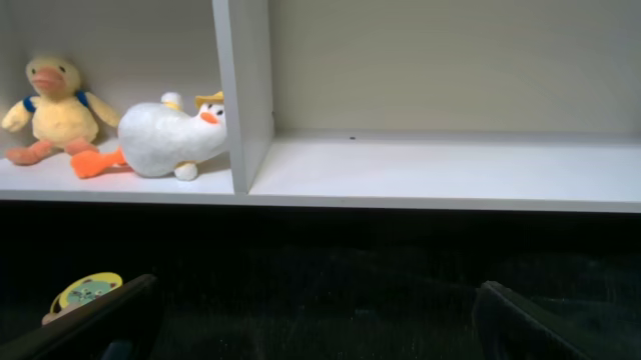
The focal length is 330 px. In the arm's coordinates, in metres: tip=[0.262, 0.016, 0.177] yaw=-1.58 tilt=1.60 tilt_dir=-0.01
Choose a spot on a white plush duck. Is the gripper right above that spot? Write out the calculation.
White plush duck: at (164, 140)
Spot straight below the gripper: below the picture
Offset right in the picture ≈ -0.153 m
Offset up in the picture ≈ 0.222 m
Picture right, in the arm's axes = (cos(yaw), sin(yaw)) = (cos(-1.58), sin(-1.58)) = (-0.009, -1.000)
Picture up, in the arm's axes = (-sin(yaw), cos(yaw)) = (1.000, -0.009)
Move = offset right · picture right + offset up · picture up = -0.153 · (-0.009, -1.000) + 0.222 · (1.000, -0.009) = (0.223, 0.151) m
Goal = tip + move = (0.262, 0.016) + (0.223, 0.151) = (0.485, 0.167) m
Length of the move = √(0.223² + 0.151²) = 0.269 m
Lined up (within 0.02 m)? 0.269 ≥ 0.02, so no
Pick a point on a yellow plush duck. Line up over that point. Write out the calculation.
Yellow plush duck: at (50, 105)
Spot straight below the gripper: below the picture
Offset right in the picture ≈ -0.319 m
Offset up in the picture ≈ 0.299 m
Picture right, in the arm's axes = (cos(yaw), sin(yaw)) = (cos(-1.58), sin(-1.58)) = (-0.009, -1.000)
Picture up, in the arm's axes = (-sin(yaw), cos(yaw)) = (1.000, -0.009)
Move = offset right · picture right + offset up · picture up = -0.319 · (-0.009, -1.000) + 0.299 · (1.000, -0.009) = (0.302, 0.316) m
Goal = tip + move = (0.262, 0.016) + (0.302, 0.316) = (0.564, 0.332) m
Length of the move = √(0.302² + 0.316²) = 0.437 m
Lined up already (within 0.02 m)? 0.437 ≥ 0.02, so no
